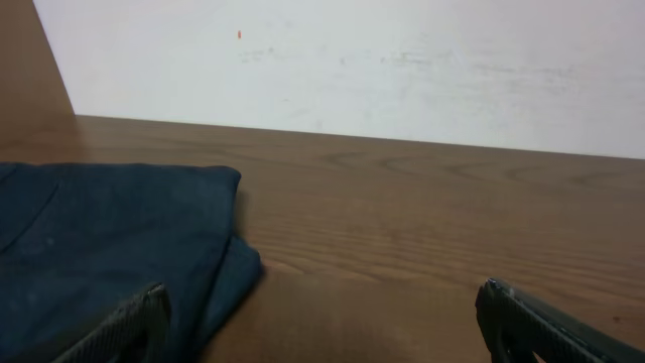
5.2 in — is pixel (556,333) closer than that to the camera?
yes
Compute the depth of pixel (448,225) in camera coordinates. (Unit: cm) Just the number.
40.3
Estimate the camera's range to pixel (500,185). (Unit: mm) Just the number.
488
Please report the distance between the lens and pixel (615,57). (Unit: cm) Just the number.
50.4
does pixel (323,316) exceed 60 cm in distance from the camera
no
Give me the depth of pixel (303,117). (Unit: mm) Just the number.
625
